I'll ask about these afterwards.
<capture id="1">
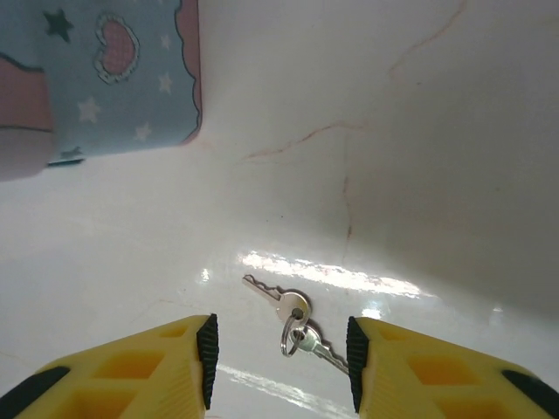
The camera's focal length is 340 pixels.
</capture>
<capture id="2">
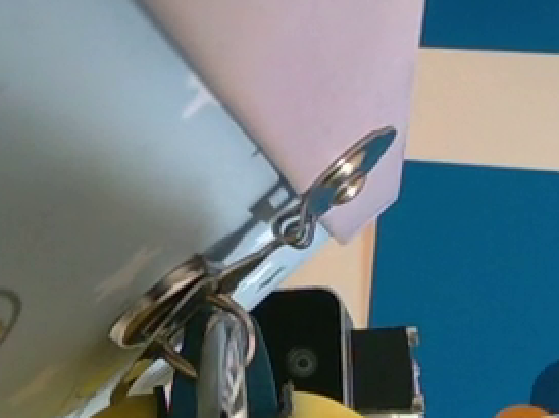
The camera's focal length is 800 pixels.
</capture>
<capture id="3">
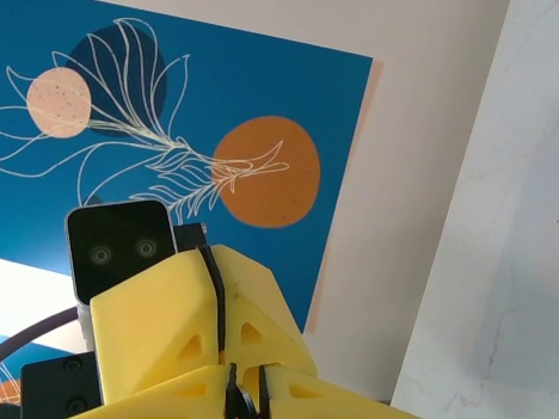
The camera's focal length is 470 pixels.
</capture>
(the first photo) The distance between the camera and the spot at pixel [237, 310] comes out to 14.6 cm.
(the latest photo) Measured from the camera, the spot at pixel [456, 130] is 67.6 cm away.
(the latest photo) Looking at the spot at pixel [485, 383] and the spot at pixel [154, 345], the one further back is the spot at pixel [485, 383].
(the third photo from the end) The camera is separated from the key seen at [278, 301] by 13.5 cm.
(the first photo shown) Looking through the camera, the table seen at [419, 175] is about 10.1 cm away.
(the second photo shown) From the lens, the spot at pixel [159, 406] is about 9.0 cm away.
